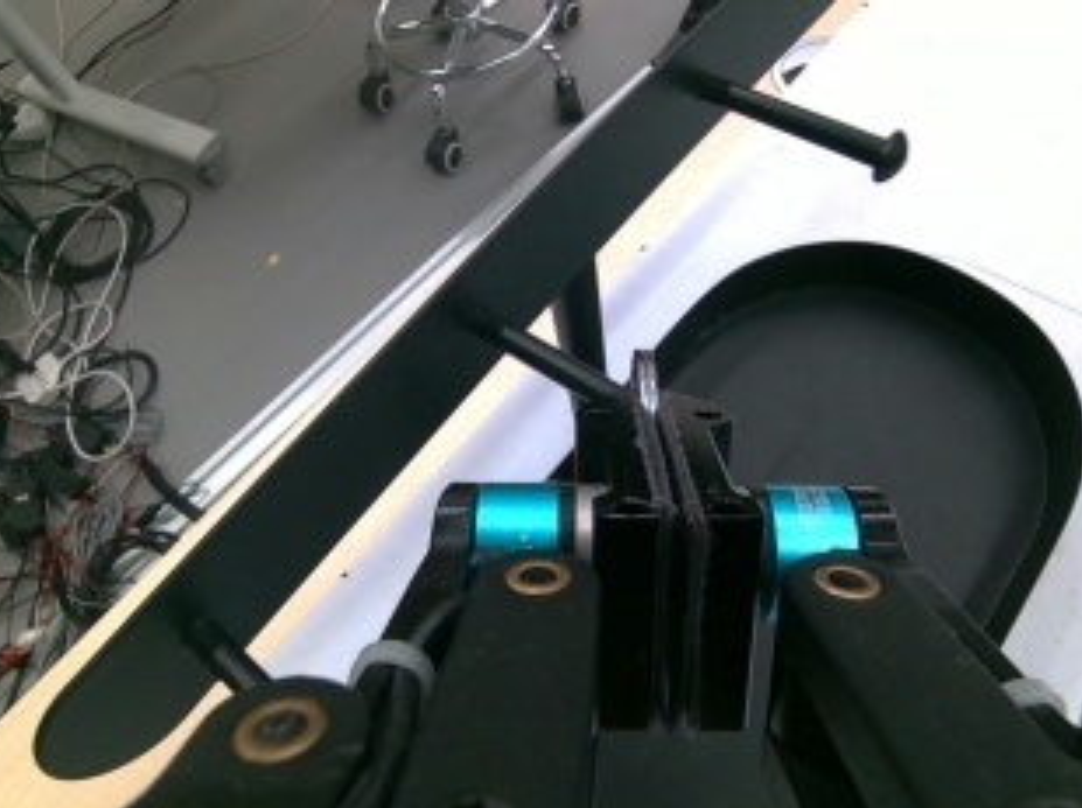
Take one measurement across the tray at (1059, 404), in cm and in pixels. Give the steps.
Physical span ≈ 15.3 cm
Edges: (715, 290), (1069, 511)
Span in pixels = √((1069 − 715)² + (511 − 290)²) = 417 px
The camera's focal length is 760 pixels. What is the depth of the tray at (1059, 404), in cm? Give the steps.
Depth = focal length × physical span ÷ span in pixels = 760 × 15.3 ÷ 417 = 27.9 cm
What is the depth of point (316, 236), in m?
1.27
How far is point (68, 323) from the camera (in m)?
1.22
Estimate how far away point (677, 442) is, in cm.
10.2
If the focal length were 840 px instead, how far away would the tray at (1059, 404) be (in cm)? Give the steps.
Depth = focal length × physical span ÷ span in pixels = 840 × 15.3 ÷ 417 = 30.8 cm
